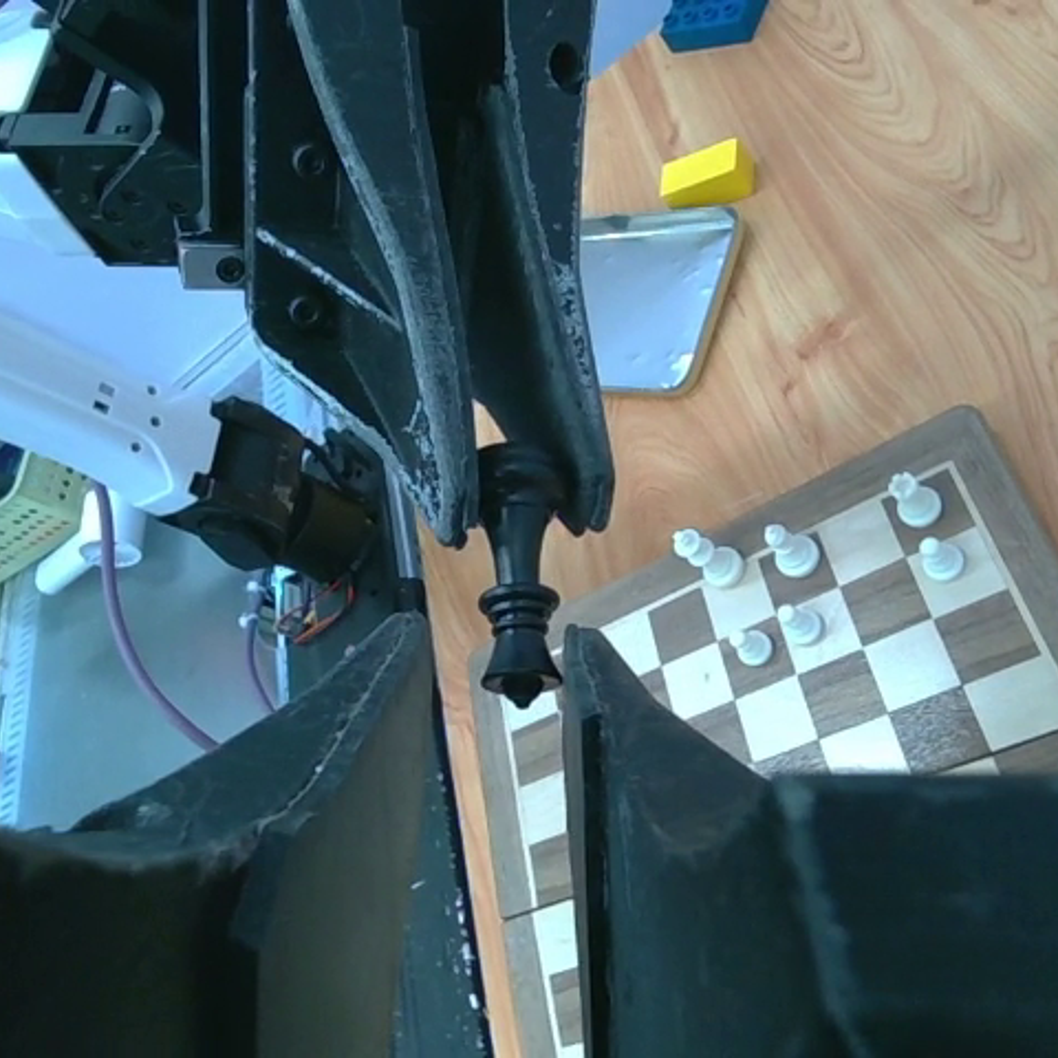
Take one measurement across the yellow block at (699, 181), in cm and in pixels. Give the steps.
Actual size ≈ 5.6 cm
Endpoints: (661, 196), (752, 162)
Size in the image = √((752 - 661)² + (196 - 162)²) = 97 px
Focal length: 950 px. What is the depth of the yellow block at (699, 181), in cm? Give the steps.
Distance from the camera = focal length × actual size / size in the image = 950 × 5.6 / 97 = 54.8 cm
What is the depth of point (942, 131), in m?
0.50
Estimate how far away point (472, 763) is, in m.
0.53
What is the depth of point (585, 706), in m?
0.11
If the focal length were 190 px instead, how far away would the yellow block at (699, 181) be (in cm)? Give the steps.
Distance from the camera = focal length × actual size / size in the image = 190 × 5.6 / 97 = 11.0 cm
